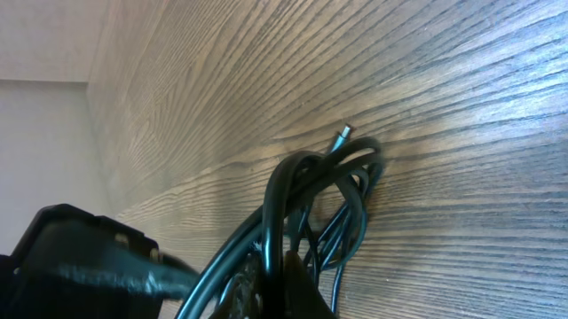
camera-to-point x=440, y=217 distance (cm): 15.2
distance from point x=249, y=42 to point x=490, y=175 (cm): 19.9
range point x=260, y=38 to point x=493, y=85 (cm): 16.9
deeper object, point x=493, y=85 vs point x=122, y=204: point x=122, y=204
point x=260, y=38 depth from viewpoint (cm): 23.5
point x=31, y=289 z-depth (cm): 11.5
